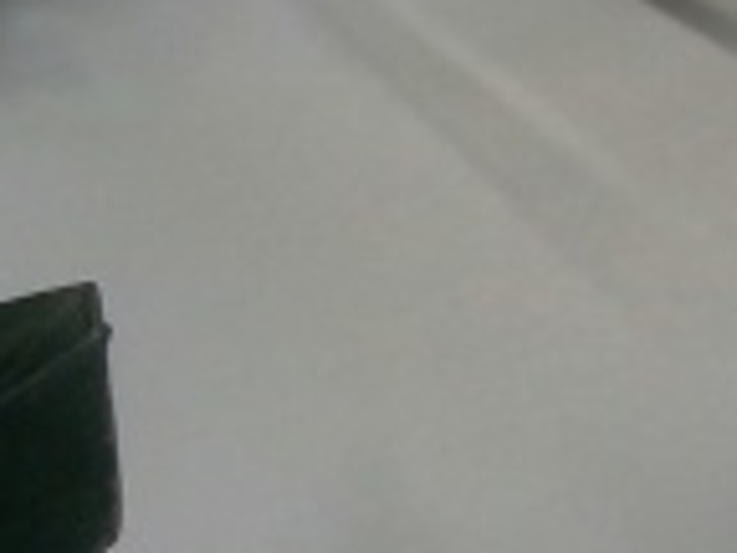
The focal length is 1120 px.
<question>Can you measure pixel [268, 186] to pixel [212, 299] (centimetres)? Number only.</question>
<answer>3.6</answer>
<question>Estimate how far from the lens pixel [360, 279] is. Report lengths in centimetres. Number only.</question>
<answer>22.3</answer>
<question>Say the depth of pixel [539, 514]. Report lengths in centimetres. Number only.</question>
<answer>17.0</answer>
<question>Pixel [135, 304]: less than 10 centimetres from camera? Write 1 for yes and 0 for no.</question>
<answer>0</answer>
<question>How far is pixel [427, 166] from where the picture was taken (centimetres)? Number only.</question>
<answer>24.7</answer>
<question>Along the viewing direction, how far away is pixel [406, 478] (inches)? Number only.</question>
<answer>7.2</answer>
